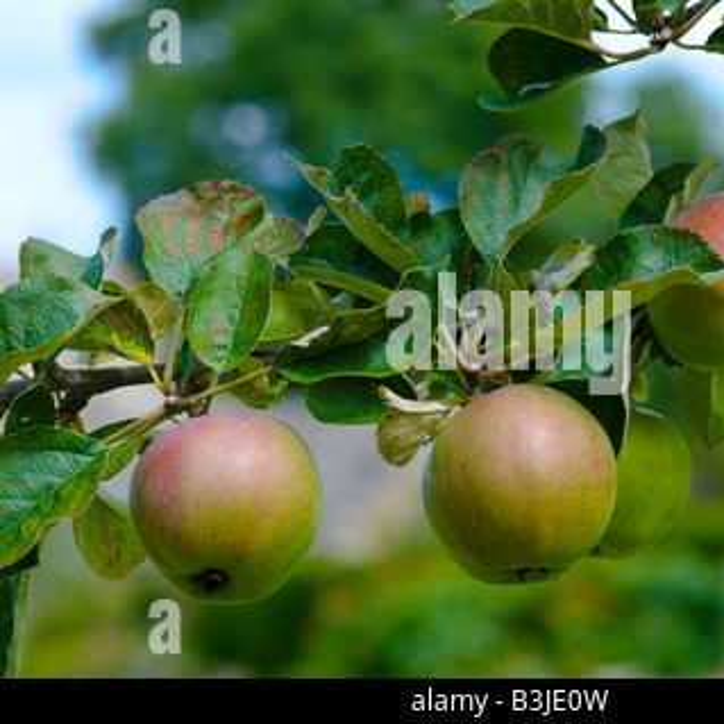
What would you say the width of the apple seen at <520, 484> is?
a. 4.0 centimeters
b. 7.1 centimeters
b. 7.1 centimeters
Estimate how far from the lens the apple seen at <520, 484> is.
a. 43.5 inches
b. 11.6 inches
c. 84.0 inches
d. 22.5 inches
d. 22.5 inches
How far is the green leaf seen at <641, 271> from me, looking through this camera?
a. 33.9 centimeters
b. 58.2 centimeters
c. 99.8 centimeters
b. 58.2 centimeters
